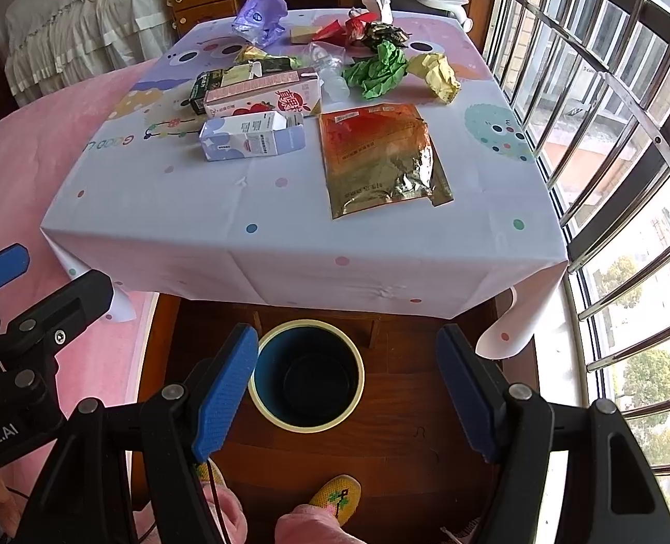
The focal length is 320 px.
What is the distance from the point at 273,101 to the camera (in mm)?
320

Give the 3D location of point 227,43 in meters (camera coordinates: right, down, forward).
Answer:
(-0.221, -0.442, 0.487)

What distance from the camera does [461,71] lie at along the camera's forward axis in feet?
1.324

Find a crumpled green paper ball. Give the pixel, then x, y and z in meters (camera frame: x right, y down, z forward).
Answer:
(377, 69), at (0.051, -0.248, 0.335)

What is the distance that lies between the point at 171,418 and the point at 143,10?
5.801 ft

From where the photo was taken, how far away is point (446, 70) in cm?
32.0

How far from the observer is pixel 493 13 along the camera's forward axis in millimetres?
748

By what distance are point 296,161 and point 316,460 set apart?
0.753 m

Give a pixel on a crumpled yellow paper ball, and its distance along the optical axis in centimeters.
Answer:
(436, 73), 32.1 centimeters

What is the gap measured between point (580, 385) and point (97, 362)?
969 millimetres

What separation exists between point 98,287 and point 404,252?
8.90 inches

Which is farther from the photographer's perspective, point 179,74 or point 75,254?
point 179,74

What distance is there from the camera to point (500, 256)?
26.0 cm

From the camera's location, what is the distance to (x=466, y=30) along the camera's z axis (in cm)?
76.2

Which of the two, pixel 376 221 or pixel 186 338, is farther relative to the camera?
pixel 186 338

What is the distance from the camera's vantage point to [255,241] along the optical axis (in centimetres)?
27.6

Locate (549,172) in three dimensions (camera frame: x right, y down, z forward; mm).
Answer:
(607, -268, 724)

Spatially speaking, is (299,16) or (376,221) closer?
(376,221)

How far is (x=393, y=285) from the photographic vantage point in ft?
1.022
